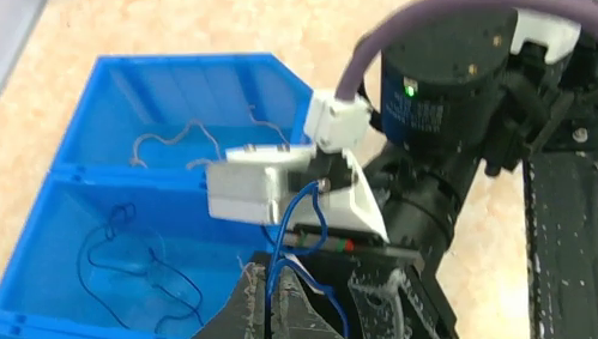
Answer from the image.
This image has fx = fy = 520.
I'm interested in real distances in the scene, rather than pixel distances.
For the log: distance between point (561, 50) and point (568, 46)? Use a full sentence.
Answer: Going straight from point (561, 50) to point (568, 46) covers 0.9 cm.
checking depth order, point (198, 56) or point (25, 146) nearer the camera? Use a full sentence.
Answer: Looking at point (198, 56) and point (25, 146), what sits nearer the lens is point (198, 56).
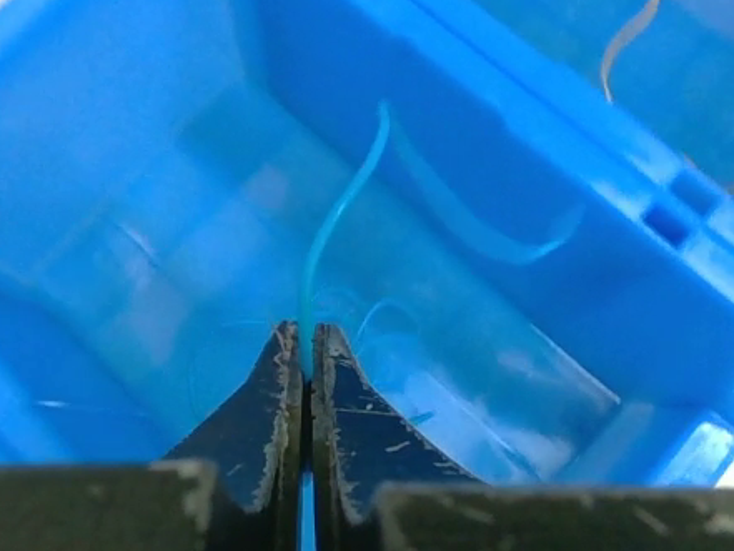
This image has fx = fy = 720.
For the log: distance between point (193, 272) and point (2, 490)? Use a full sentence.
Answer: Going straight from point (193, 272) to point (2, 490) covers 25.6 cm.
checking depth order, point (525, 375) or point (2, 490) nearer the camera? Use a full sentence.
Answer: Looking at point (525, 375) and point (2, 490), what sits nearer the lens is point (2, 490).
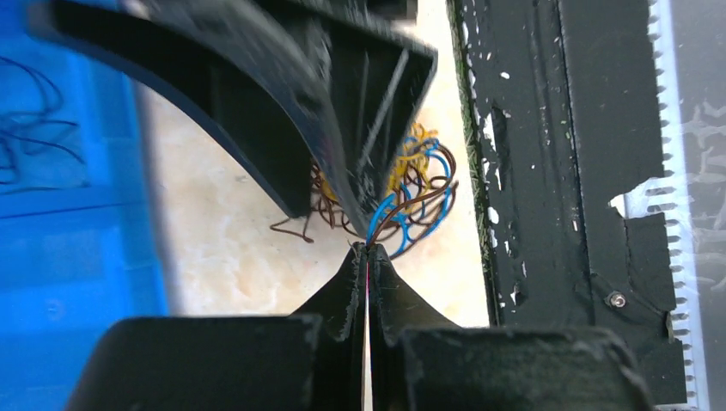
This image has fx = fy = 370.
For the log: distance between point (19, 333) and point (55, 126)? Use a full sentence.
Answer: Going straight from point (19, 333) to point (55, 126) covers 17.4 cm.
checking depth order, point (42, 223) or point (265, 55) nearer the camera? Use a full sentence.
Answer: Looking at point (42, 223) and point (265, 55), what sits nearer the lens is point (265, 55).
